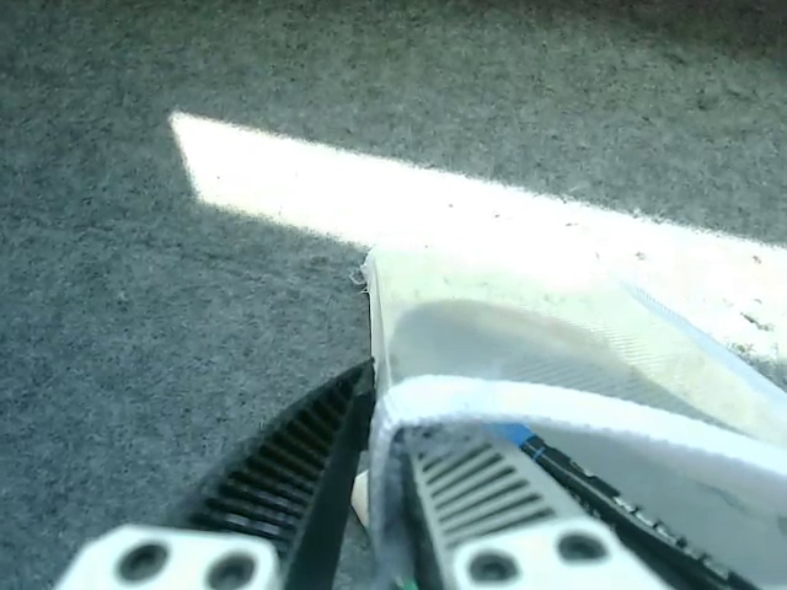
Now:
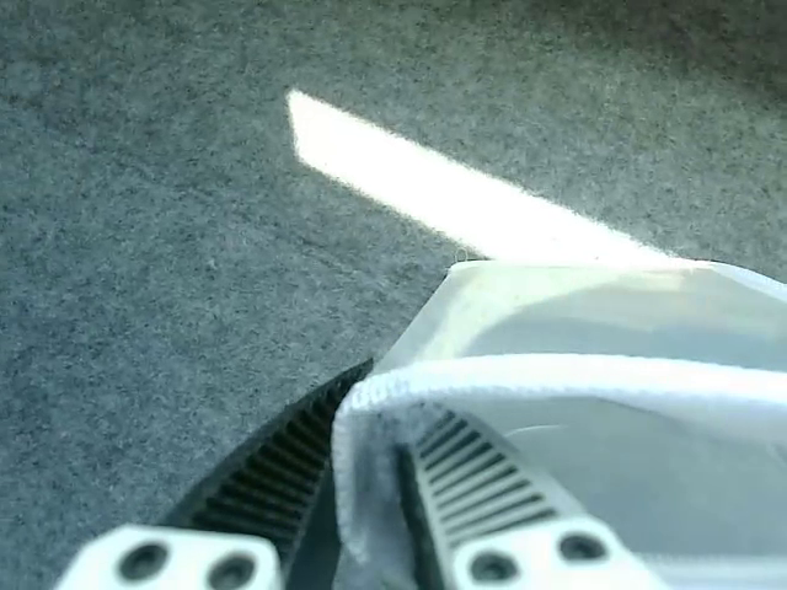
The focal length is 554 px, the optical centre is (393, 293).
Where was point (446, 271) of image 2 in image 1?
[357, 258]
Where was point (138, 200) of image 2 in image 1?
[39, 249]
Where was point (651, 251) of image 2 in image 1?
[546, 199]
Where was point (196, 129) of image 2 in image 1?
[84, 169]
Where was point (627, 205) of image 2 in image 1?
[517, 159]
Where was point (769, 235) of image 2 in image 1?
[656, 161]
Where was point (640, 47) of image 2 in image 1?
[503, 5]
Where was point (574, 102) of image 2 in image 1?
[449, 70]
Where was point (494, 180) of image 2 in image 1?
[385, 160]
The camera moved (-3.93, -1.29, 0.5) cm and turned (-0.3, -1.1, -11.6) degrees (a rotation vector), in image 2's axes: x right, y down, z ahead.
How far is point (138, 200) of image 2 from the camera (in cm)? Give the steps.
Match in image 1: (39, 249)
Lens distortion: small
Without the rotation = (39, 249) rotated by (0.3, 1.1, 11.6) degrees = (70, 178)
Disparity in x = 70 − 138 = -68 px
Pixels from centre = 70 − 393 = -323 px
Depth = (focal length × move right − pixels from centre × move ahead) ÷ disparity = (554 × (-3.93) − (-323) × 0.5) ÷ (-68) = (-2177.22 − (-161.5)) ÷ (-68) = -2015.72 ÷ (-68) = 29.6 cm
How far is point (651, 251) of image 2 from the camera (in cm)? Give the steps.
Match in image 1: (546, 199)
Lens distortion: small
Without the rotation = (546, 199) rotated by (0.3, 1.1, 11.6) degrees = (574, 229)
Disparity in x = 574 − 651 = -77 px
Pixels from centre = 574 − 393 = 181 px
Depth = (focal length × move right − pixels from centre × move ahead) ÷ disparity = (554 × (-3.93) − 181 × 0.5) ÷ (-77) = (-2177.22 − 90.5) ÷ (-77) = -2267.72 ÷ (-77) = 29.5 cm
